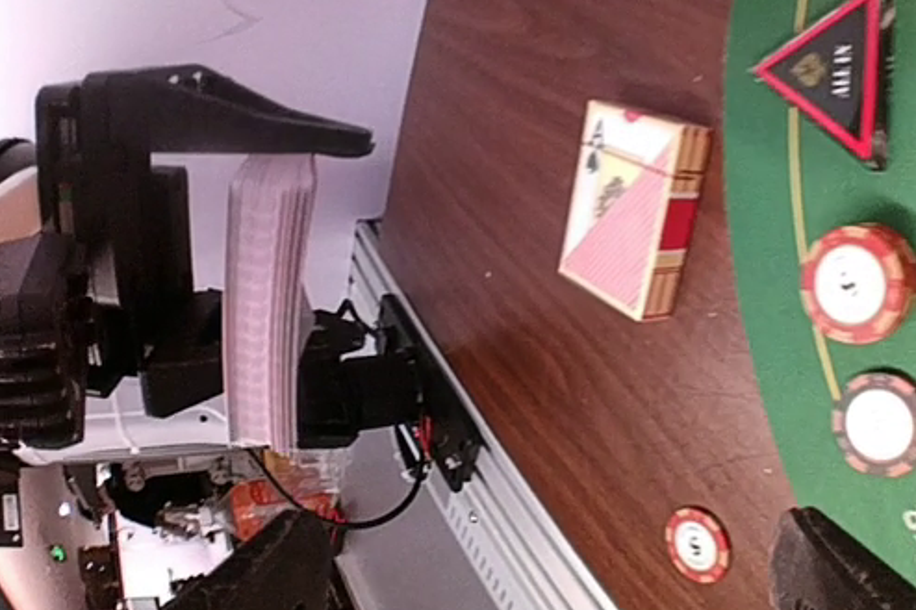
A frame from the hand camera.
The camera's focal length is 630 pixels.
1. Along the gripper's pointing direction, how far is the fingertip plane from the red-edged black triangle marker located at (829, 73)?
Close to 14.6 cm.
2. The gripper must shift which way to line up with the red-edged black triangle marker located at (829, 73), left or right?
Right for the red-edged black triangle marker located at (829, 73).
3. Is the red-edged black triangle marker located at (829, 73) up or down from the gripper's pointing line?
In the tool frame, pointing straight at the red-edged black triangle marker located at (829, 73) requires the gripper to move up.
